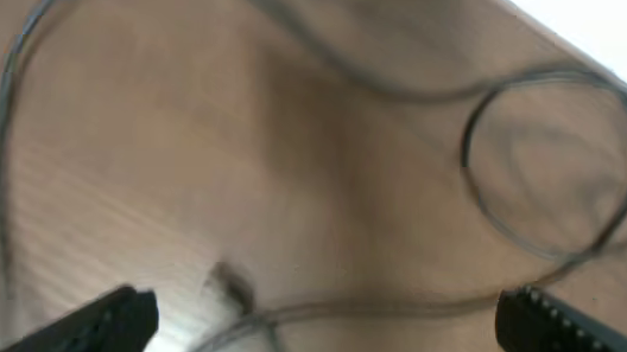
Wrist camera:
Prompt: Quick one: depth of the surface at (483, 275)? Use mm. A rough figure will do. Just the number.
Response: 271

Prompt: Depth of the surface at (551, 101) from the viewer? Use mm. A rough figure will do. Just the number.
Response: 293

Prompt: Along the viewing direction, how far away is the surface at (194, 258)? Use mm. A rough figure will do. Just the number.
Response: 244

